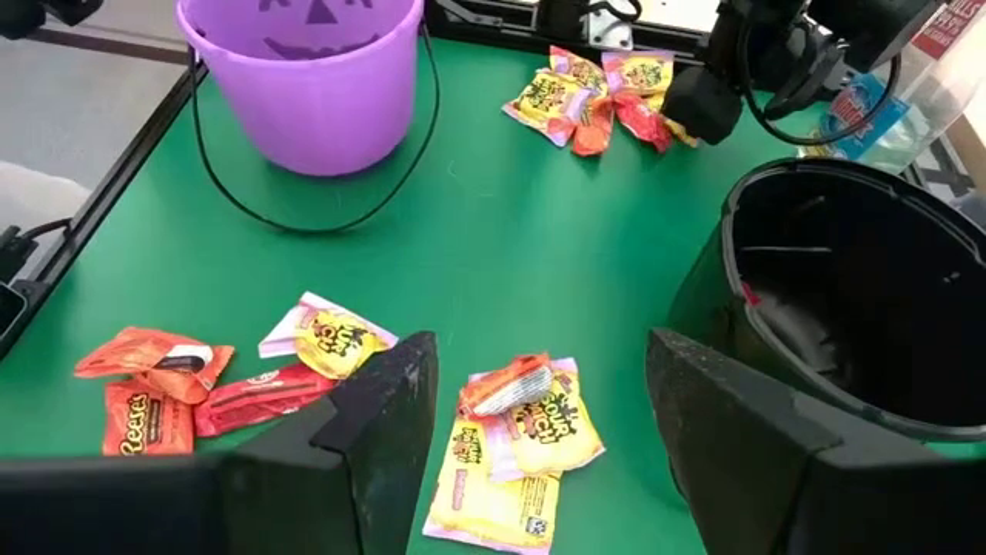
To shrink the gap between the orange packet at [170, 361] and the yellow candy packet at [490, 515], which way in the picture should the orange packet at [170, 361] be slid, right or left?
Right

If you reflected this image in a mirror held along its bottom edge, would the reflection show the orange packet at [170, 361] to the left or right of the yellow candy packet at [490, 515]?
Left

